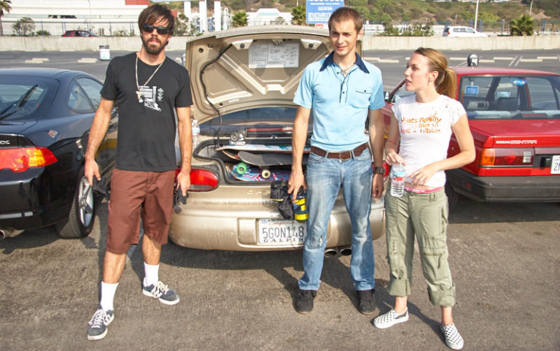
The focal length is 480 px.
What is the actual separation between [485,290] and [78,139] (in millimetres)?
3574

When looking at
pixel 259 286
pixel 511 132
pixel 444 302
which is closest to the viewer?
pixel 444 302

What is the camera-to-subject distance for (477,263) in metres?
3.94

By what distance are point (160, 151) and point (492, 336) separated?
234 centimetres

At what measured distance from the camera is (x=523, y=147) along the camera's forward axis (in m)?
4.26

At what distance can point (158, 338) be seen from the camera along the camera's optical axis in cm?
288

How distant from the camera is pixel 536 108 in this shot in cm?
532

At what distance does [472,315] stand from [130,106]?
2566mm

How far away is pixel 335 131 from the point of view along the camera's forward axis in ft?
9.77

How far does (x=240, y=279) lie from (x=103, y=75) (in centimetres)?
1752

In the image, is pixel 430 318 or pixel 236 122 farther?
pixel 236 122

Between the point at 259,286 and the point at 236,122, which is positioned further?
the point at 236,122

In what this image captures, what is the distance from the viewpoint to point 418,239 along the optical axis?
2.92m

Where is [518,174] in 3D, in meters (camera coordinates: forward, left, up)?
(4.27, -2.14, 0.01)

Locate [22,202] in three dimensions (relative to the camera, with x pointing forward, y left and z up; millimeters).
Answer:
(3564, 1928, -202)

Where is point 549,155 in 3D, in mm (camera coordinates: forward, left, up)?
(4266, -2412, 176)

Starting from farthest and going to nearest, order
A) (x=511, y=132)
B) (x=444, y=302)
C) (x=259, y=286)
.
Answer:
1. (x=511, y=132)
2. (x=259, y=286)
3. (x=444, y=302)

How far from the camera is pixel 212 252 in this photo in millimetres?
4195

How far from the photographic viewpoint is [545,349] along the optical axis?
2.78m

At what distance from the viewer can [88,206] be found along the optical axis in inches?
176

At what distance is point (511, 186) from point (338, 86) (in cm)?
223

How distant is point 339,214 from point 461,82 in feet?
9.04

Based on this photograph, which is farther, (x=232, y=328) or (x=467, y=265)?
(x=467, y=265)
